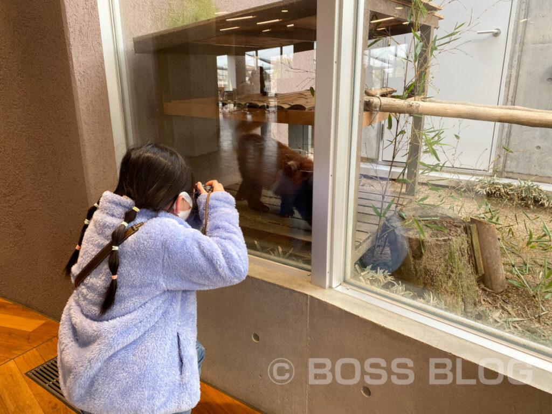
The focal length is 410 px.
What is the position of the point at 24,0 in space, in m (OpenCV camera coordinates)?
(-1.00, -0.82, 1.65)

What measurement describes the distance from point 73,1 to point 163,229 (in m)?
1.15

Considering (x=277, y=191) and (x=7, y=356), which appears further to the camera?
(x=7, y=356)

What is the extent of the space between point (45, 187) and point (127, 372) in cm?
137

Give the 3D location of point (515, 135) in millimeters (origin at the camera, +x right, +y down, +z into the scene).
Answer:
(564, -169, 979)

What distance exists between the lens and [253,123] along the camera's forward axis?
1.55 meters

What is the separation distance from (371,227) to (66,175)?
4.38 ft

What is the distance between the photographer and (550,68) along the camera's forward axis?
2.98 feet

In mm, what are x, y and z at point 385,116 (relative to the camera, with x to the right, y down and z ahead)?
(328, -271, 1240)

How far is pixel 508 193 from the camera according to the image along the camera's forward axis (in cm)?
103

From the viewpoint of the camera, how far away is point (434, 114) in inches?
43.9

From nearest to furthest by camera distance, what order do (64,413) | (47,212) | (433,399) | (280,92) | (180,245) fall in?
(180,245) → (433,399) → (280,92) → (64,413) → (47,212)

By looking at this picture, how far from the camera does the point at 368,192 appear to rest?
133cm

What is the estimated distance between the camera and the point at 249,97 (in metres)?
1.52

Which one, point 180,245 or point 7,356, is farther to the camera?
point 7,356

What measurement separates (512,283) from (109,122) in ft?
5.15

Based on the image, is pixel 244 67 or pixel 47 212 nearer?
pixel 244 67

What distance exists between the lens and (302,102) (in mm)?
1312

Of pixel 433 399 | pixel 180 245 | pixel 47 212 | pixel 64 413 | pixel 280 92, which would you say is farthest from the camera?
pixel 47 212

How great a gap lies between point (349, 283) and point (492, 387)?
0.51 meters

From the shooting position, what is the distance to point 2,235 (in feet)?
7.57

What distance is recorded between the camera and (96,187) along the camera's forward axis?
1.76 m

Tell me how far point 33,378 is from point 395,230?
1.71m
